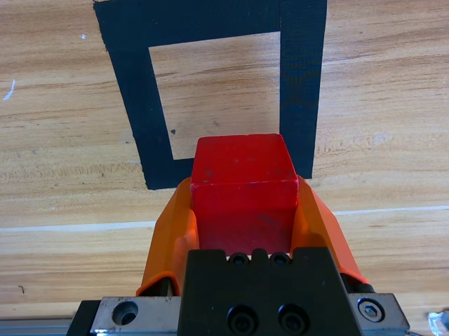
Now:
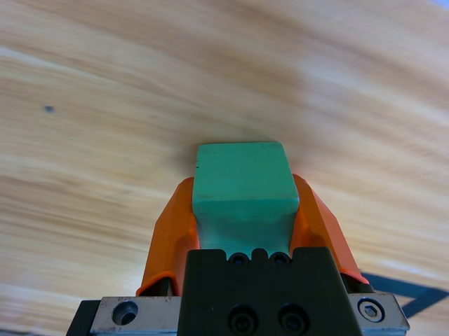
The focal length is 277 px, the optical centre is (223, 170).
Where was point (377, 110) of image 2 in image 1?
out of view
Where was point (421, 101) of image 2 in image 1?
out of view
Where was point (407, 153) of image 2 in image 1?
out of view
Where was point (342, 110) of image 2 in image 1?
out of view
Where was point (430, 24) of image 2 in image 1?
out of view
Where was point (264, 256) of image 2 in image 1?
on the gripper
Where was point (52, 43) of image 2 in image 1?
out of view
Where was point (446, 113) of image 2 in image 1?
out of view
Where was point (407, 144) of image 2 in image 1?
out of view
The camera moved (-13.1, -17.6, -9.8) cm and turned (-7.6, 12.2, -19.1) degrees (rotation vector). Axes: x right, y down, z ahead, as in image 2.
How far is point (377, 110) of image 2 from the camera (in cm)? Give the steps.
Match in image 1: out of view, so can't triangulate
Estimated depth ≈ 12.2 cm
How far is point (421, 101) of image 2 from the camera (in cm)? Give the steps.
Match in image 1: out of view, so can't triangulate
Estimated depth ≈ 11.7 cm
